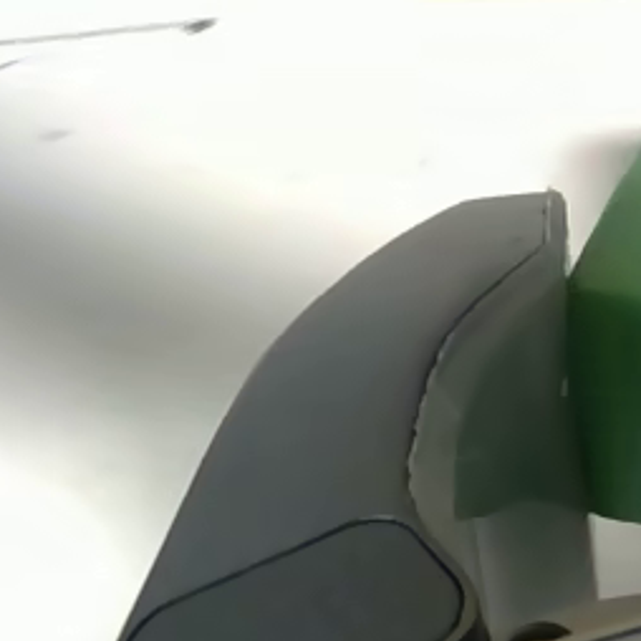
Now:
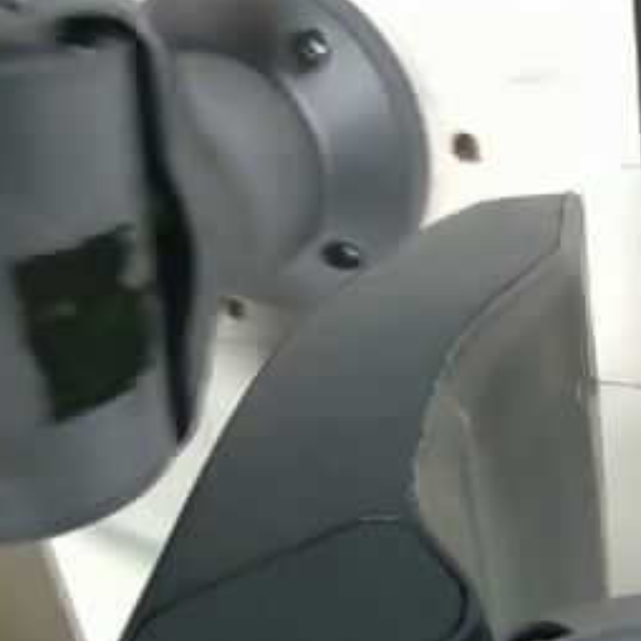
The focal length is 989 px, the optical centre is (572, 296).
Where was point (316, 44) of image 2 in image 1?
out of view
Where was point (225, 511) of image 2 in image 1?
on the gripper
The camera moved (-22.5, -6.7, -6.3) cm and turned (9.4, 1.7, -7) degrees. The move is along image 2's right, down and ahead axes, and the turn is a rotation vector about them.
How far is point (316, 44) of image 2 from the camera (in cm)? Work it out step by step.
Match in image 1: out of view, so can't triangulate
Estimated depth ≈ 26.6 cm
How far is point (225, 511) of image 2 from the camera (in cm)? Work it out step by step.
Match in image 1: it moves with the camera, so can't triangulate
Estimated depth ≈ 7.8 cm
